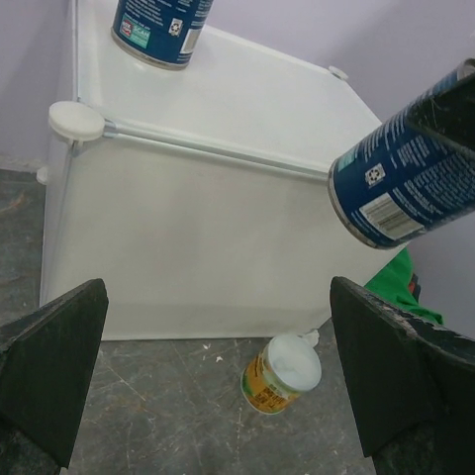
Q: quick check: the blue can @ (158,32) left or right of the tool tip
A. right B. left
A: B. left
Q: Camera distance of the blue can @ (158,32)?
A. 16.5 cm B. 77.0 cm C. 166.2 cm D. 35.7 cm
A: D. 35.7 cm
